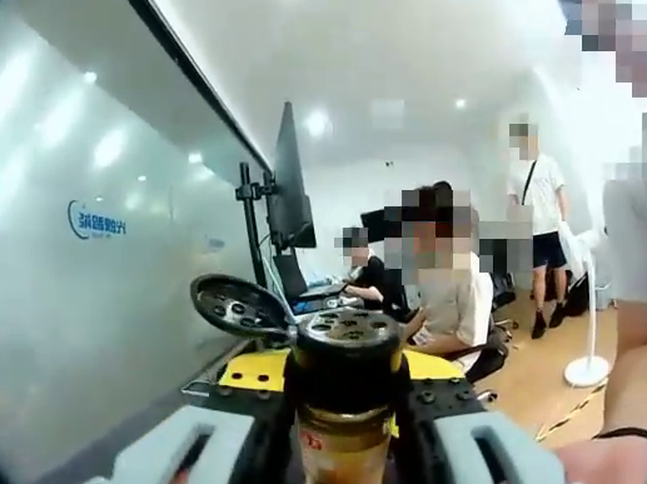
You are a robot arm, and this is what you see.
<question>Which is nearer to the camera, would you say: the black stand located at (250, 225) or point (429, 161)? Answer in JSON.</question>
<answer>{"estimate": "black stand located at (250, 225)"}</answer>
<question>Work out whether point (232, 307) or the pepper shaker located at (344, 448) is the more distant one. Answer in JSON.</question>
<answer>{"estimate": "point (232, 307)"}</answer>
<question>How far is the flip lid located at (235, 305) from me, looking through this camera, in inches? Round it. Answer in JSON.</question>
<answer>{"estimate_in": 4}</answer>
